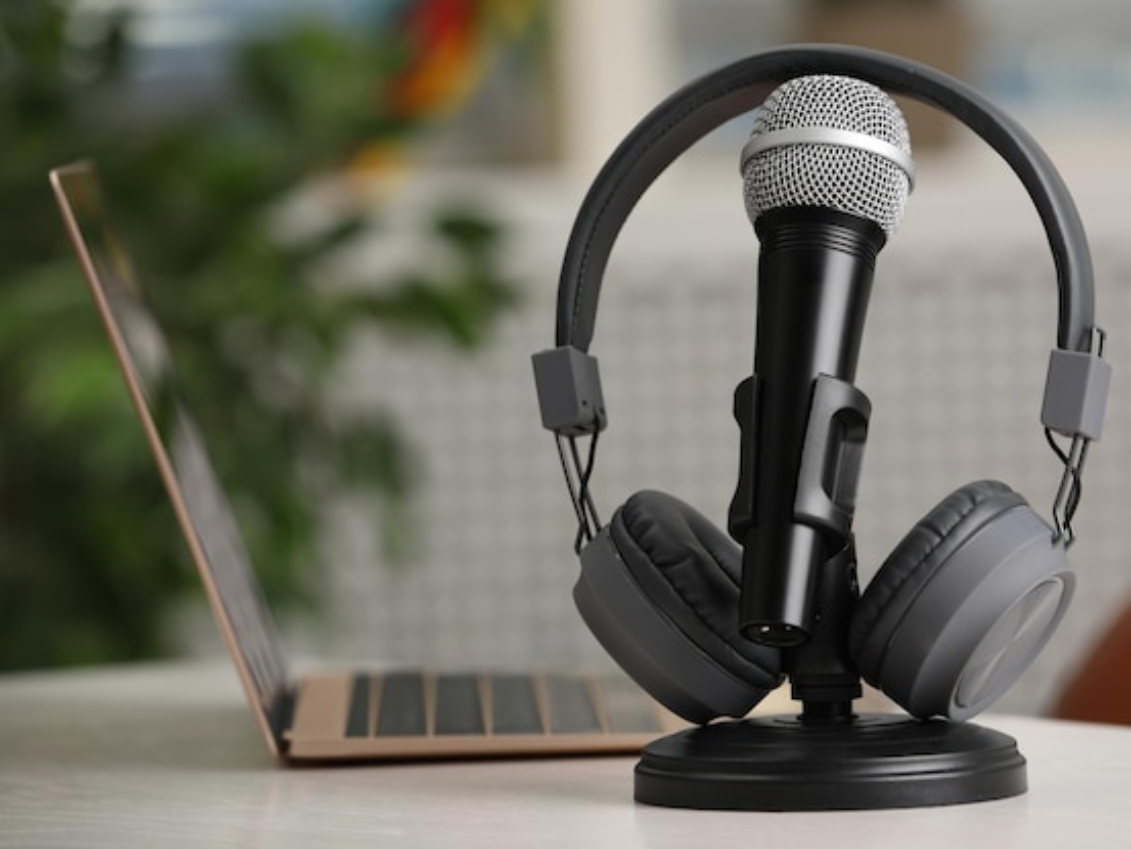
**Question:** What depth does the camera see the laptop keyboard near x=498, y=704 at? (Unit: inches) Answer in JSON.
**Answer:** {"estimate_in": 42.0}

**Question:** what depth is the headphones near x=933, y=573 at
(Unit: inches) Answer in JSON.
**Answer:** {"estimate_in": 32.4}

**Question:** Which one is farther, camera-wise: the surface at x=590, y=410 or the laptop near x=246, y=610? Answer in JSON.
**Answer:** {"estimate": "laptop near x=246, y=610"}

